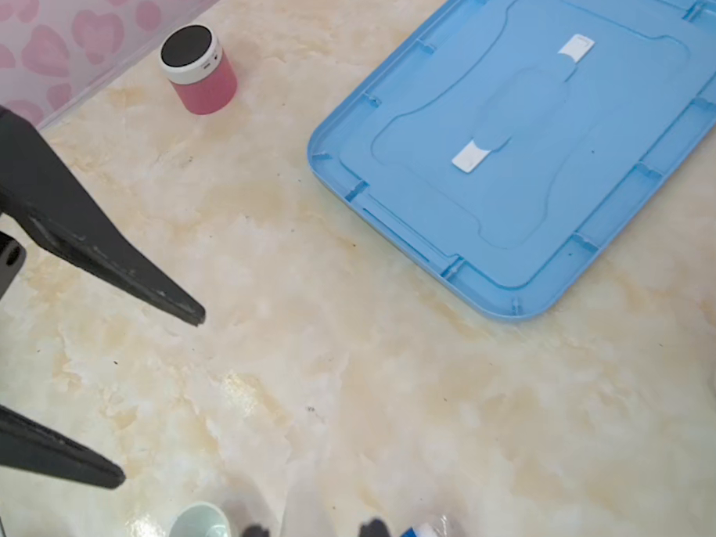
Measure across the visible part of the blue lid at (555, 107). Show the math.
Physical span ≈ 25.3 cm
Opposite edges: (444, 5), (651, 195)
Span in pixels = √((651 - 444)² + (195 - 5)²) = 281 px
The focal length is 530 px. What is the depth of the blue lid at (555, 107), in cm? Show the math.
Distance = focal length × physical span / span in pixels = 530 × 25.3 / 281 = 47.7 cm
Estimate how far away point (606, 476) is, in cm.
32.2
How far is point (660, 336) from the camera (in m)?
0.348
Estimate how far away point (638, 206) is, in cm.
37.5
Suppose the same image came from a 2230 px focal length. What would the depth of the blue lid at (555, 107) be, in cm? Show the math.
Distance = focal length × physical span / span in pixels = 2230 × 25.3 / 281 = 200.8 cm
